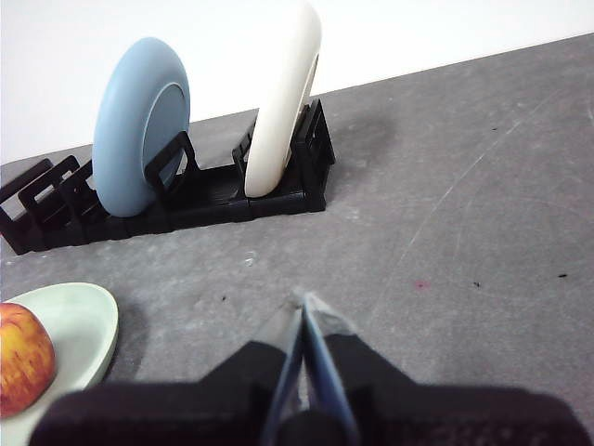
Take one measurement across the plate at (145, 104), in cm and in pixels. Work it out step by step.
Actual span ≈ 17.7 cm
Opposite edges: (103, 206), (172, 50)
Span in the image = √((172 − 103)² + (206 − 50)²) = 171 px
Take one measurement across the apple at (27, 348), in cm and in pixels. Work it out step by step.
Actual span ≈ 6.7 cm
Opposite edges: (27, 308), (27, 406)
Span in the image = 406 − 308 = 98 px
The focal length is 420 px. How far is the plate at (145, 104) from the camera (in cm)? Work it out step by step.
Depth = focal length × actual span ÷ span in the image = 420 × 17.7 ÷ 171 = 43.5 cm
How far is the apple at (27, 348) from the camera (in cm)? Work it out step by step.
Depth = focal length × actual span ÷ span in the image = 420 × 6.7 ÷ 98 = 28.7 cm
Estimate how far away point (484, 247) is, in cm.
31.5
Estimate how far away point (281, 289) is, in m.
0.339
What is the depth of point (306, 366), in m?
0.116
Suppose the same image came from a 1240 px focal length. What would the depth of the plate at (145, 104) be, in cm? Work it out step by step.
Depth = focal length × actual span ÷ span in the image = 1240 × 17.7 ÷ 171 = 128.4 cm
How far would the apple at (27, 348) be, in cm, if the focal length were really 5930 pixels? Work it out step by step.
Depth = focal length × actual span ÷ span in the image = 5930 × 6.7 ÷ 98 = 405.4 cm
